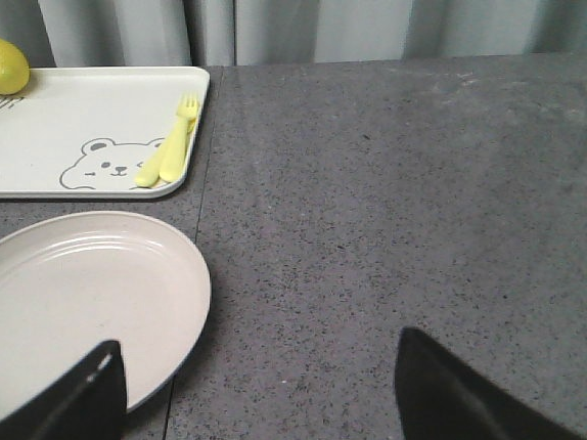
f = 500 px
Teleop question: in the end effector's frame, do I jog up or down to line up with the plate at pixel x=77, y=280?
Down.
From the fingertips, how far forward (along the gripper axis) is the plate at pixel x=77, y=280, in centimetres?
26.0 cm.
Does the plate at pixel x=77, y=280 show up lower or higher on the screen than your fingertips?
Higher.
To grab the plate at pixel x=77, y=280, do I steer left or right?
Left.
